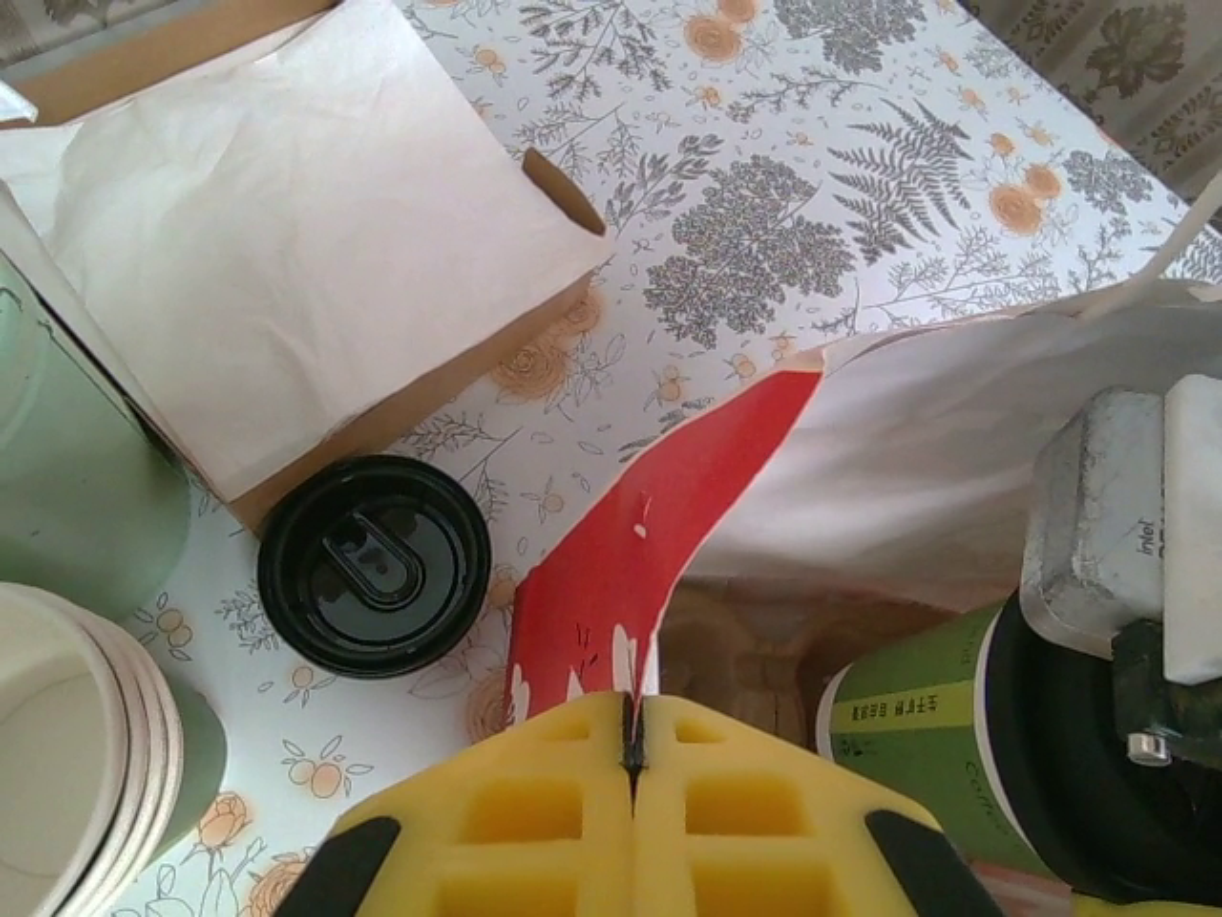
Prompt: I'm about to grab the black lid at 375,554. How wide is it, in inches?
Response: about 3.6 inches

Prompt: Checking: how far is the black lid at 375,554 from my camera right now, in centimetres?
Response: about 31.4 centimetres

